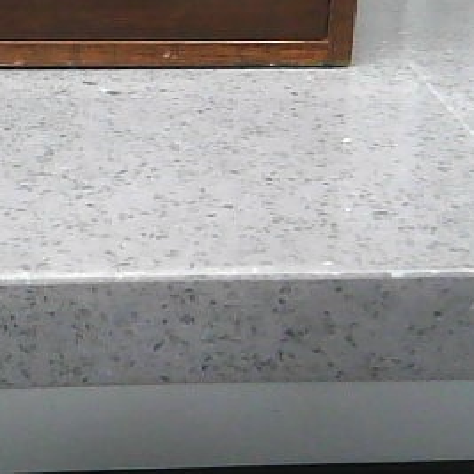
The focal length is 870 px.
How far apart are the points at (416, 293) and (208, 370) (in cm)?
6.7
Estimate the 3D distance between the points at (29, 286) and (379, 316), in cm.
10.6
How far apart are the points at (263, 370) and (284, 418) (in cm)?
4.1
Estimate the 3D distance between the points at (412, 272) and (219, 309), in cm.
5.9
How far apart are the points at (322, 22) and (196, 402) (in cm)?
19.5
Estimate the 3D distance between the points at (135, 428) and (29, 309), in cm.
7.0
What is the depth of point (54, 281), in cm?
25.7
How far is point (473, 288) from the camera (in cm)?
26.1
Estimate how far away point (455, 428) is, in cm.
30.7
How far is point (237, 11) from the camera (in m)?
0.409
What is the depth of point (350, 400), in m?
0.300
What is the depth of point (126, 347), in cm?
26.6
